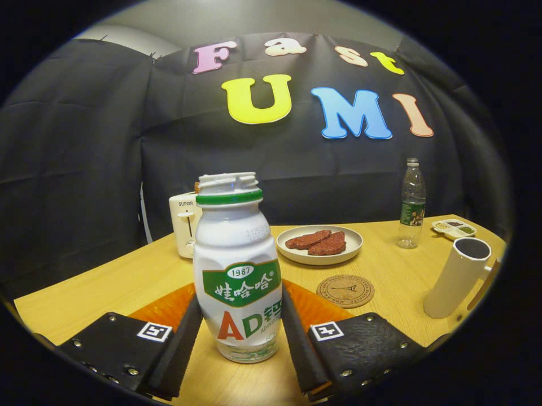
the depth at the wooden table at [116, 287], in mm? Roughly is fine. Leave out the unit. 207
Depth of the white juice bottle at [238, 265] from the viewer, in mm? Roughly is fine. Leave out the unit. 88
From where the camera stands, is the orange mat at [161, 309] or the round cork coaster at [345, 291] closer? orange mat
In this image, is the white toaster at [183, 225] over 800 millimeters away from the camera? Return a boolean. false
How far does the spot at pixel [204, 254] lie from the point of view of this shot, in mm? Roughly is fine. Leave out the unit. 91
